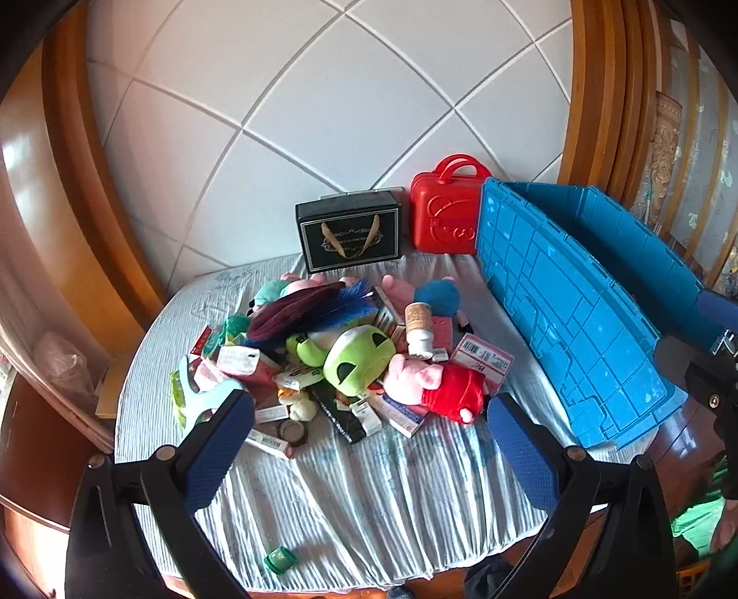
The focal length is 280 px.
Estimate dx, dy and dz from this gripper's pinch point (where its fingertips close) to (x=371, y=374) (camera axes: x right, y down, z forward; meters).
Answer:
(0.005, 0.087, 0.365)

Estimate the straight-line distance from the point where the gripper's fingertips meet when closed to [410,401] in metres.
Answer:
0.38

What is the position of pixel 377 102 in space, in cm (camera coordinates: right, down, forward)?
(2.4, -54.8, 62.4)

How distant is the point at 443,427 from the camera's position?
0.48 m

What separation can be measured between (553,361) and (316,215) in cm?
63.2

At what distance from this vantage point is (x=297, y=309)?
18.83 inches

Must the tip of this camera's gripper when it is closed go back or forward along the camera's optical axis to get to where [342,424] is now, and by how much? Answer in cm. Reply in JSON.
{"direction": "forward", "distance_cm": 33.9}

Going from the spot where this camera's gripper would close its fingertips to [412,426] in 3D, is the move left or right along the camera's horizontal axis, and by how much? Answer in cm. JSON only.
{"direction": "right", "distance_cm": 7.6}

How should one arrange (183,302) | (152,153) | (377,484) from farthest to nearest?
(183,302), (152,153), (377,484)

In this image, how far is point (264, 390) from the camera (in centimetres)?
50.9

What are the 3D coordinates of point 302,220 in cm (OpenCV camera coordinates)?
(-16.9, -21.9, 68.9)

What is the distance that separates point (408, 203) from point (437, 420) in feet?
2.03

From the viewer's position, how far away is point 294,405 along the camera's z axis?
49.1cm

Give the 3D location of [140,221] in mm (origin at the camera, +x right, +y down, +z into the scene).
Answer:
(-731, -272, 666)

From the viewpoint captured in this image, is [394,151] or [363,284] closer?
[363,284]

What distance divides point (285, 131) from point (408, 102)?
34.7cm

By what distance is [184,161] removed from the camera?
60.3 centimetres

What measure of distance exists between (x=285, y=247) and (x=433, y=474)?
76.0 centimetres

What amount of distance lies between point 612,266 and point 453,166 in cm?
53.2

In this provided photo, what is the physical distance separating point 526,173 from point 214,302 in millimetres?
1107

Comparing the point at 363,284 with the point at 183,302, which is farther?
the point at 183,302

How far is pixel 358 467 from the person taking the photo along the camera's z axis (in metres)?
0.43

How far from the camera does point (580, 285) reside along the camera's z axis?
13.57 inches

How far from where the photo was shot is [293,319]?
0.47 m

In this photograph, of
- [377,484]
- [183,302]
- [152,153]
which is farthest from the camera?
[183,302]

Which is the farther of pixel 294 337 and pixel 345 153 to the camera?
pixel 345 153

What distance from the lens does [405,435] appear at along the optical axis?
470mm
